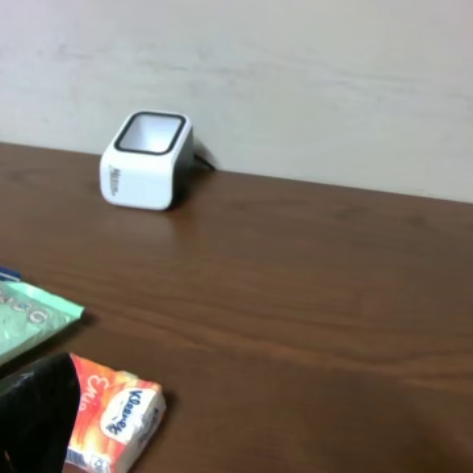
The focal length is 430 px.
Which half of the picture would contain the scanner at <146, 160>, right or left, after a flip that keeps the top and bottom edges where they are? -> right
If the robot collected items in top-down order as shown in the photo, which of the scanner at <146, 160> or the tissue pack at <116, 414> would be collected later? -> the tissue pack
